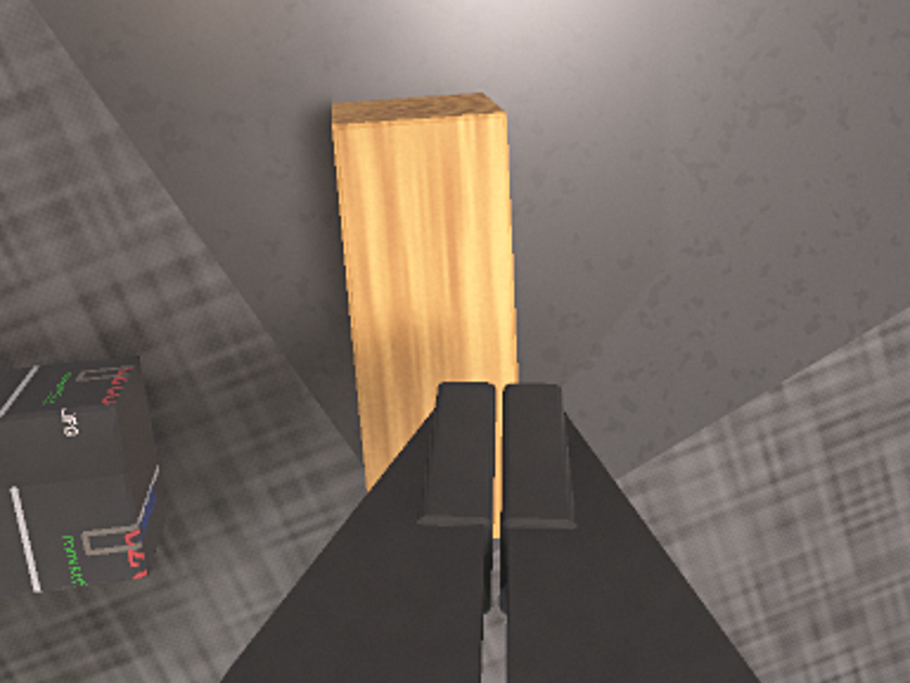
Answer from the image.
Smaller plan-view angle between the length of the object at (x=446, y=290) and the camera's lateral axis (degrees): 87
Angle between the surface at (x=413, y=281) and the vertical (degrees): 90
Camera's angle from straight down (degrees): 22
